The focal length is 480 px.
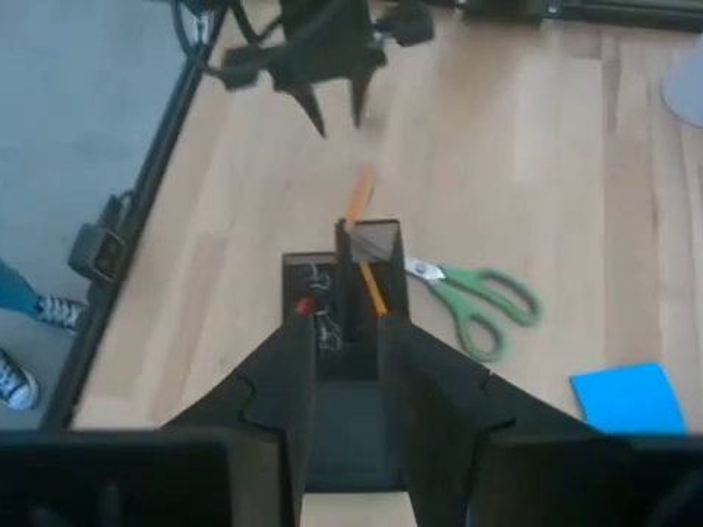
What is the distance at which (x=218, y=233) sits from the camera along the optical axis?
19.54 inches

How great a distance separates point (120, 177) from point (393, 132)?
123.0 centimetres

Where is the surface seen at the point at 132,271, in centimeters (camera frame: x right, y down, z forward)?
(-23.1, 0.8, 47.8)

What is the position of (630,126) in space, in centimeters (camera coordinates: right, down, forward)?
(30.8, -15.2, 55.3)

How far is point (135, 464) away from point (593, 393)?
1.559ft

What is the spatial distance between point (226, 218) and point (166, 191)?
82mm

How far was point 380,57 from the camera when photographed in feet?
1.329

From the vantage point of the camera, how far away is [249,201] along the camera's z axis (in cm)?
51.1

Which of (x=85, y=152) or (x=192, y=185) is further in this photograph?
(x=85, y=152)

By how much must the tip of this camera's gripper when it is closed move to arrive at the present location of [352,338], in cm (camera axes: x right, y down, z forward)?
(0.0, 5.0, 32.2)

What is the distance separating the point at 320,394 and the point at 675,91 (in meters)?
0.506

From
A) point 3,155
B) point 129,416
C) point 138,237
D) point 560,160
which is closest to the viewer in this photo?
point 129,416

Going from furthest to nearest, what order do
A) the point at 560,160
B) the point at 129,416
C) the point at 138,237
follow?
1. the point at 560,160
2. the point at 138,237
3. the point at 129,416

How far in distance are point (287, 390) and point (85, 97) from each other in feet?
6.215

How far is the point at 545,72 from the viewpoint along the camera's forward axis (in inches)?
22.89

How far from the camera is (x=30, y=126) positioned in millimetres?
1542

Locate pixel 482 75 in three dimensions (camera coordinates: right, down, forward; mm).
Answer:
(155, -225, 579)

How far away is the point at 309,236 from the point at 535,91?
12.54 inches

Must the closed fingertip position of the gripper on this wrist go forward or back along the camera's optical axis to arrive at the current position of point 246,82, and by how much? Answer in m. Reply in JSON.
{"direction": "forward", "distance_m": 0.284}

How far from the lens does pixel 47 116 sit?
156.0 cm

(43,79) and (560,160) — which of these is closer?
(560,160)

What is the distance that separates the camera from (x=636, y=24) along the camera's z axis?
60.7cm

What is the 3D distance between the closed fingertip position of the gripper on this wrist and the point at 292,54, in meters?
0.332

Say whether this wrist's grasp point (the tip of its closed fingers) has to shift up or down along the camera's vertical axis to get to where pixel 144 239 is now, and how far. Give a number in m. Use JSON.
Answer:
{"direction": "up", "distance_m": 0.045}

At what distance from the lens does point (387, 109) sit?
560 mm

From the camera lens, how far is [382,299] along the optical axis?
1.326ft
